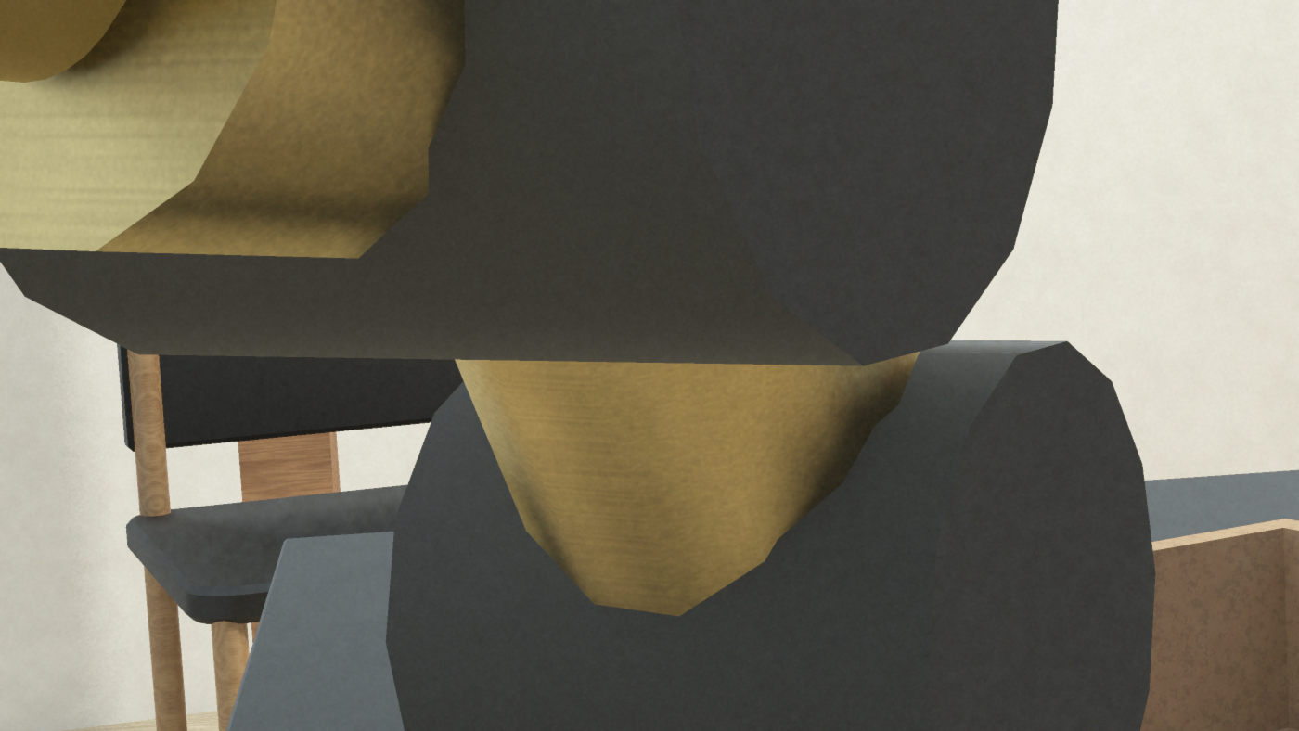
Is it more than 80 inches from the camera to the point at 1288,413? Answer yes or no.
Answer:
yes
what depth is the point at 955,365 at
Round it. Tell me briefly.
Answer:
The distance from the camera to the point at 955,365 is 19 inches.
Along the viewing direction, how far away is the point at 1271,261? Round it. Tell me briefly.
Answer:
The estimated depth of the point at 1271,261 from the camera is 162 inches.
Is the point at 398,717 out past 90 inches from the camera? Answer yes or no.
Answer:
no
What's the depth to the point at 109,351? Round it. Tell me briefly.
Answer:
The range from the camera to the point at 109,351 is 141 inches.
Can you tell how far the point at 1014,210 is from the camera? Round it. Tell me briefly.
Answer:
Measured from the camera, the point at 1014,210 is 14 inches away.
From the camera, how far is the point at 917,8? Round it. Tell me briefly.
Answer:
Measured from the camera, the point at 917,8 is 13 inches away.
